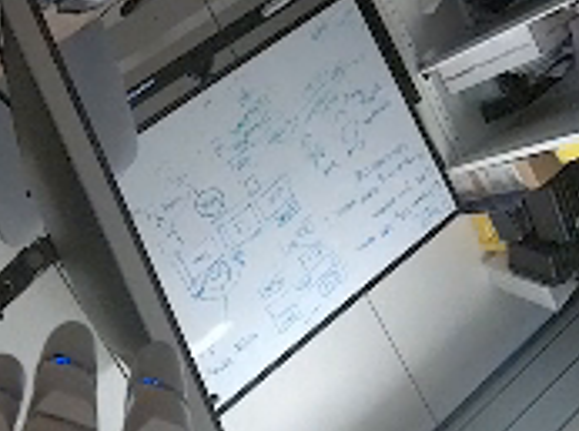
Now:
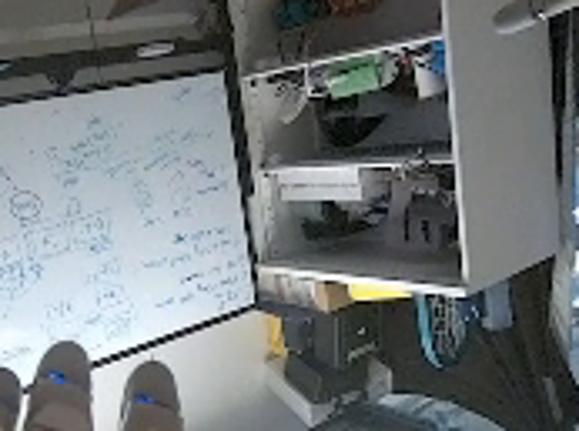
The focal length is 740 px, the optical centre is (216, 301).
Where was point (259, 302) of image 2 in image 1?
[462, 205]
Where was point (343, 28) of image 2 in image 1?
out of view
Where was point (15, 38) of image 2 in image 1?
[149, 53]
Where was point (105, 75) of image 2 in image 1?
[239, 48]
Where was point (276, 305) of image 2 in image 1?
[479, 202]
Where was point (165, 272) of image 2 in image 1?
[358, 213]
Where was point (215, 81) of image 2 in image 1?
[346, 5]
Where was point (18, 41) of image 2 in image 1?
[153, 55]
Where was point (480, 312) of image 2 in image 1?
out of view
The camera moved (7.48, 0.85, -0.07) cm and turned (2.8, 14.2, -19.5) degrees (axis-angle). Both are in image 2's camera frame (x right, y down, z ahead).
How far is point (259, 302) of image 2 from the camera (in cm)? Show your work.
Match in image 1: (462, 205)
Lens distortion: small, but non-square pixels can throw off triangulation
Depth by eye ≈ 271.7 cm
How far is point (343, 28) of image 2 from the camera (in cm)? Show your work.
Match in image 1: out of view, so can't triangulate
Depth by eye ≈ 247.7 cm
